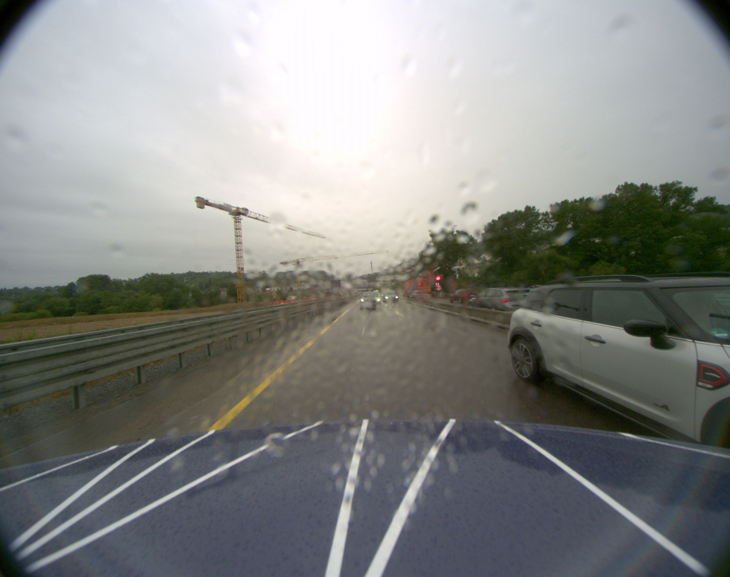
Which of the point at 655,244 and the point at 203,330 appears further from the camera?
the point at 655,244

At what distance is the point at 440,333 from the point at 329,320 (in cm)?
761

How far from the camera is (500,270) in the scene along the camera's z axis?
79.9 meters

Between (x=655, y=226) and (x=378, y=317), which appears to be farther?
(x=655, y=226)

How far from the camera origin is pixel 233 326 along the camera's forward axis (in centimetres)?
783

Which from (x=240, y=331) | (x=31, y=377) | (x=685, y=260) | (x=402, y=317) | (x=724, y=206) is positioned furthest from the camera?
(x=724, y=206)

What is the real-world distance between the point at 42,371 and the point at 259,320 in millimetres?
6016

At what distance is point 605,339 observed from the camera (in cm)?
269

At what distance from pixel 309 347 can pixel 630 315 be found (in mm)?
7099

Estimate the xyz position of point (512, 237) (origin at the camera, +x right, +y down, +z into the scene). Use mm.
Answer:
(41355, -15140, 72706)

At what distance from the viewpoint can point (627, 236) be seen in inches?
2251

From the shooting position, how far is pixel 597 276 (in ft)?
181

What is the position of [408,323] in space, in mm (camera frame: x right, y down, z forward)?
(2050, 1532, 12384)

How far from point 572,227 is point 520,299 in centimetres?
8491

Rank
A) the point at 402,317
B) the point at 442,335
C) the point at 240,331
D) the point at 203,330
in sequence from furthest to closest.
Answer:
the point at 402,317, the point at 442,335, the point at 240,331, the point at 203,330

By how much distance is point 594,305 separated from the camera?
309 centimetres

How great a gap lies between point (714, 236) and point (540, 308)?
95067 millimetres

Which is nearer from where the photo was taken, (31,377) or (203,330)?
(31,377)

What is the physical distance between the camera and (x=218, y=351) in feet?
26.9

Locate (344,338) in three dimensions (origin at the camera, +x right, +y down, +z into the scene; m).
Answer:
(-0.77, 1.65, 9.04)

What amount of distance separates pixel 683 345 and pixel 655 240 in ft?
277

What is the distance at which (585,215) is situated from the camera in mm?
64916

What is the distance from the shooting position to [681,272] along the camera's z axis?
55679 millimetres
